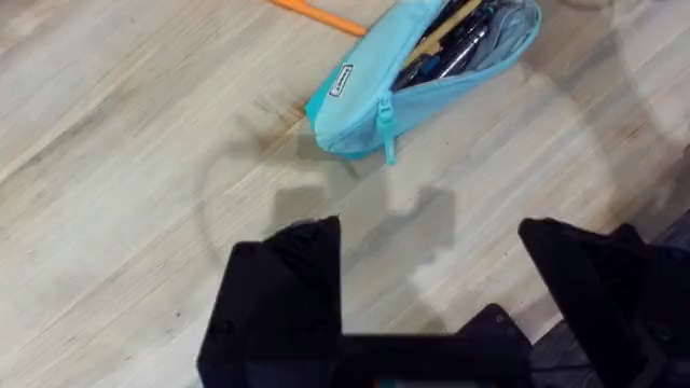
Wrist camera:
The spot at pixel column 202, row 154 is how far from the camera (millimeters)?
401 millimeters
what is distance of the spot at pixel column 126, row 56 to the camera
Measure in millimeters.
389 millimeters
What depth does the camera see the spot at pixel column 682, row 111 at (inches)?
17.5 inches
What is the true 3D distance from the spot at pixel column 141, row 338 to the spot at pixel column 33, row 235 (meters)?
0.148 meters
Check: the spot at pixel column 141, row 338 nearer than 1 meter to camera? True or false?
true
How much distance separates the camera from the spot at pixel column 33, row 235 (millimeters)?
391 millimeters
